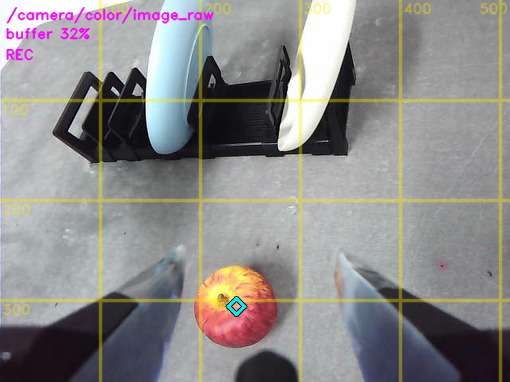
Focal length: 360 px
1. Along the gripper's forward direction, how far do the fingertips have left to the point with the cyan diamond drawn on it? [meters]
0.134 m.
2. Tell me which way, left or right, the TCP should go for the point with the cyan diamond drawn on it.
Left.
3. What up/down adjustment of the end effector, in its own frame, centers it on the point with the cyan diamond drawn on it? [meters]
Go 0.131 m down.
